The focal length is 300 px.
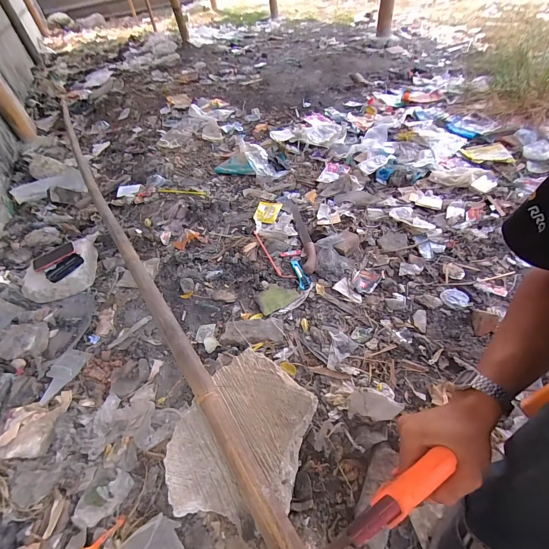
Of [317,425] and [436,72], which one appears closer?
[317,425]

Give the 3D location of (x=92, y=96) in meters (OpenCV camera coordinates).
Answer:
(-1.290, -1.263, 2.132)

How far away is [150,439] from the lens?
627 millimetres

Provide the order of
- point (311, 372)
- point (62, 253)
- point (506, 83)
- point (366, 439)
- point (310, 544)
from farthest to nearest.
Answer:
point (506, 83), point (62, 253), point (311, 372), point (366, 439), point (310, 544)

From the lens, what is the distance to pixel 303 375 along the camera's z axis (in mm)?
694

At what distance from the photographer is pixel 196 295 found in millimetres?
906

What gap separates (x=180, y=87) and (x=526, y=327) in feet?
7.71

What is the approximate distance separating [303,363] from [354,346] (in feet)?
0.44

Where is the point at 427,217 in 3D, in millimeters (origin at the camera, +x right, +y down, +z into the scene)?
(547, -203, 1079)

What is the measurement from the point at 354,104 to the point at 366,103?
6.1 cm

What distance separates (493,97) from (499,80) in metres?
0.16

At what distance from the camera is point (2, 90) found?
63.84 inches

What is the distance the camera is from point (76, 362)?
0.79m

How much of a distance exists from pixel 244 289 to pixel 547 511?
747 millimetres

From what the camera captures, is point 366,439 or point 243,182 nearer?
point 366,439

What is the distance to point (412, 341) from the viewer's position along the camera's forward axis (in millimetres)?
736

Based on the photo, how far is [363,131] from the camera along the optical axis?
1.51 m

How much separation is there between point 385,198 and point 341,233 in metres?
0.29

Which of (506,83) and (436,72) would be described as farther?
(436,72)

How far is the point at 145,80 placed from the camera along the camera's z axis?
221.3cm

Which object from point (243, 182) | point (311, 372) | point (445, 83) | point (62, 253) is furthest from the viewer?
point (445, 83)

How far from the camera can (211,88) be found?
6.550ft

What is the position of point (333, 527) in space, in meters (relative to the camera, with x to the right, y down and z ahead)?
(0.100, 0.428, 0.510)
